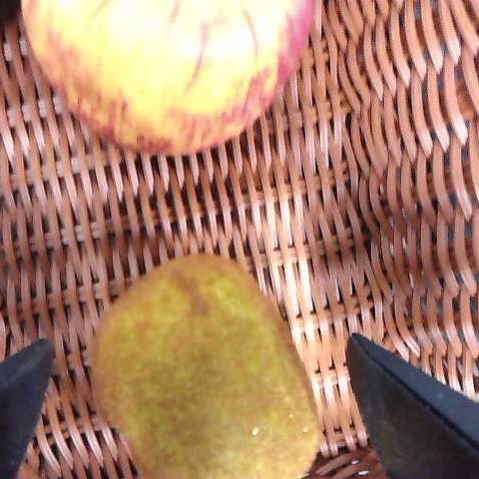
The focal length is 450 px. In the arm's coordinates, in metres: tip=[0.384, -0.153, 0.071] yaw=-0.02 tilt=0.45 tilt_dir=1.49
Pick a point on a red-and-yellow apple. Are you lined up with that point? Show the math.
Red-and-yellow apple: at (169, 60)
Where the gripper would land: (204, 349)
Offset right in the picture ~ -0.008 m
Offset up in the picture ~ 0.064 m
Picture right, in the arm's axes = (cos(yaw), sin(yaw)) = (cos(-0.02), sin(-0.02)) = (1.000, -0.020)
Picture up, in the arm's axes = (-sin(yaw), cos(yaw)) = (0.020, 1.000)
Move = offset right * picture right + offset up * picture up = -0.008 * (1.000, -0.020) + 0.064 * (0.020, 1.000) = (-0.007, 0.064) m
New position = tip + move = (0.384, -0.153) + (-0.007, 0.064) = (0.377, -0.089) m
Distance to move = sqrt((-0.007)**2 + 0.064**2) = 0.064 m
Lined up (within 0.02 m)? 0.064 >= 0.02, so no
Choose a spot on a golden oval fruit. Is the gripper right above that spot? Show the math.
Golden oval fruit: at (204, 370)
Where the gripper would land: (204, 349)
Offset right in the picture ~ -0.001 m
Offset up in the picture ~ -0.003 m
Picture right, in the arm's axes = (cos(yaw), sin(yaw)) = (cos(-0.02), sin(-0.02)) = (1.000, -0.020)
Picture up, in the arm's axes = (-sin(yaw), cos(yaw)) = (0.020, 1.000)
Move = offset right * picture right + offset up * picture up = -0.001 * (1.000, -0.020) + (-0.003) * (0.020, 1.000) = (-0.001, -0.003) m
New position = tip + move = (0.384, -0.153) + (-0.001, -0.003) = (0.383, -0.156) m
Distance to move = sqrt((-0.001)**2 + (-0.003)**2) = 0.003 m
Lined up (within 0.02 m)? 0.003 < 0.02, so yes
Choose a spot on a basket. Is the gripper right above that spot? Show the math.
Basket: at (393, 200)
Where the gripper would land: (204, 349)
Offset right in the picture ~ 0.061 m
Offset up in the picture ~ 0.044 m
Picture right, in the arm's axes = (cos(yaw), sin(yaw)) = (cos(-0.02), sin(-0.02)) = (1.000, -0.020)
Picture up, in the arm's axes = (-sin(yaw), cos(yaw)) = (0.020, 1.000)
Move = offset right * picture right + offset up * picture up = 0.061 * (1.000, -0.020) + 0.044 * (0.020, 1.000) = (0.062, 0.043) m
New position = tip + move = (0.384, -0.153) + (0.062, 0.043) = (0.446, -0.110) m
Distance to move = sqrt(0.062**2 + 0.043**2) = 0.075 m
Lined up (within 0.02 m)? 0.075 >= 0.02, so no
